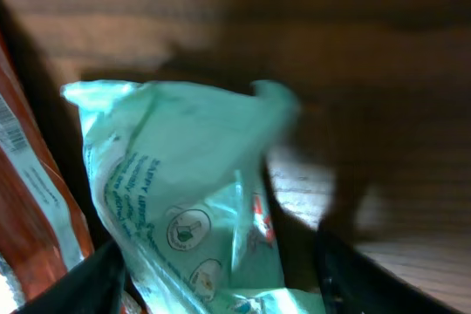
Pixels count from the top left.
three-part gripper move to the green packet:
Left by 0.8 centimeters, up by 4.4 centimeters and back by 0.0 centimeters
